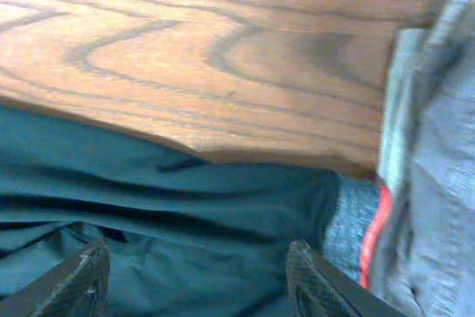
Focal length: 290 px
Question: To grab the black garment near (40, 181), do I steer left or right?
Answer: Left!

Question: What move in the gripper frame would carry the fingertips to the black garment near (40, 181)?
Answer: 155 millimetres left, 64 millimetres down, 167 millimetres forward

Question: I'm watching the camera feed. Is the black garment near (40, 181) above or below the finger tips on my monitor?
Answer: Above

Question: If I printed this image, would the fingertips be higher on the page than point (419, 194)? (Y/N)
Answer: N

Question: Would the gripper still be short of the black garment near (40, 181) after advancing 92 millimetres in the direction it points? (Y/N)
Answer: Y

